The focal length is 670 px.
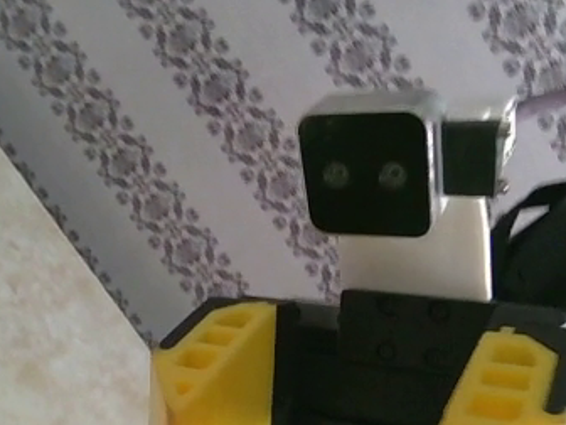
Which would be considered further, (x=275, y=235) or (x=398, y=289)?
(x=275, y=235)

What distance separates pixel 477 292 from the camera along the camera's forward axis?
8.30 inches

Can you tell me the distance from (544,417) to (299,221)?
563 mm

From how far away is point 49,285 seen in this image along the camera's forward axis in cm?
61.5

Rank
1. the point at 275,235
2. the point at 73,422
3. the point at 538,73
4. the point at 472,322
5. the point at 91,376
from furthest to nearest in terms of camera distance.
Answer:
the point at 275,235 → the point at 538,73 → the point at 91,376 → the point at 73,422 → the point at 472,322

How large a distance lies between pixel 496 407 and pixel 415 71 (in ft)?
1.751

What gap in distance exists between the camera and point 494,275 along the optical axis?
27.8 centimetres

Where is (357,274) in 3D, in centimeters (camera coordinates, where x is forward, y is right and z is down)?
(22.4, 2.5, 2.1)

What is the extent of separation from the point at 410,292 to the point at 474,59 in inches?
18.53

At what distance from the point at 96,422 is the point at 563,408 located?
1.620 ft

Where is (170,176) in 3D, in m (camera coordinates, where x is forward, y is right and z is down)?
(0.721, -0.121, -0.038)

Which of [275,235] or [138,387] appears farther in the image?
[275,235]

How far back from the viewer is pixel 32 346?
21.59 inches

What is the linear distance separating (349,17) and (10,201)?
0.370 m

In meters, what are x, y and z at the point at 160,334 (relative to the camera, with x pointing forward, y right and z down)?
(0.760, -0.142, 0.143)

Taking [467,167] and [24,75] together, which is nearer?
[467,167]

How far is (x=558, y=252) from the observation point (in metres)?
0.265

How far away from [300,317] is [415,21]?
0.475 meters

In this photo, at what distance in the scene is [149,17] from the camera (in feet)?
2.269

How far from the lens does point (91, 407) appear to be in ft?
1.855

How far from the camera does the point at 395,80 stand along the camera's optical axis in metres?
0.655

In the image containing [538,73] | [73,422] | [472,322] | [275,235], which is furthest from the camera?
[275,235]

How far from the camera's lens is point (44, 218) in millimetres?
670
